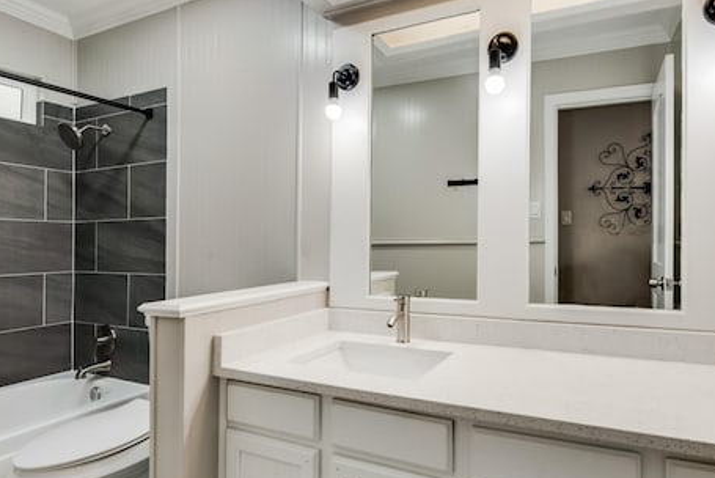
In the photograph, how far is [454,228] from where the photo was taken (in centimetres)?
161

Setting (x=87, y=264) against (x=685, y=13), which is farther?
(x=87, y=264)

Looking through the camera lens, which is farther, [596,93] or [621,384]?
[596,93]

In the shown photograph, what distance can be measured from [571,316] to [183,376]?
123 cm

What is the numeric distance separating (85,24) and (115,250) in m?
1.37

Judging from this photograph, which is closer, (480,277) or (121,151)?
(480,277)

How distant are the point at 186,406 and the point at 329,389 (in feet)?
1.50

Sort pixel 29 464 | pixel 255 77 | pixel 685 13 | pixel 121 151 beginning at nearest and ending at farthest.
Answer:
pixel 685 13 < pixel 29 464 < pixel 255 77 < pixel 121 151

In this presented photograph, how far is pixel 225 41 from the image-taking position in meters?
2.26

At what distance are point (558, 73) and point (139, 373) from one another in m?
2.54

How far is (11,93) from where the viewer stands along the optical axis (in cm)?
274

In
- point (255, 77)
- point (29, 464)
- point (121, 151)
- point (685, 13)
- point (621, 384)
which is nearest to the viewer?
point (621, 384)

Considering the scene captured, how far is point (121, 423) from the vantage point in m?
1.95

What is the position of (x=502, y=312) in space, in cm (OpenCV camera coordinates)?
(53, 27, 147)

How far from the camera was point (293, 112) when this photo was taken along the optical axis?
2013 mm

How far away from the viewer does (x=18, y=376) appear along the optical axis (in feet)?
8.47

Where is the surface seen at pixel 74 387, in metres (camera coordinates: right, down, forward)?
(-1.59, 0.86, 2.63)

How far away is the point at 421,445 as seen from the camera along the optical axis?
1.02 meters

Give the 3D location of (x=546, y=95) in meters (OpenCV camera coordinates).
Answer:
(0.68, -0.51, 1.46)

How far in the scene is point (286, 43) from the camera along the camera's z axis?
206 centimetres

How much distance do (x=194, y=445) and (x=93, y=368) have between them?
1.55 meters

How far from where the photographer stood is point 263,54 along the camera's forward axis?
2126 mm

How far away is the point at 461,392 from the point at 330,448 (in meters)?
0.40
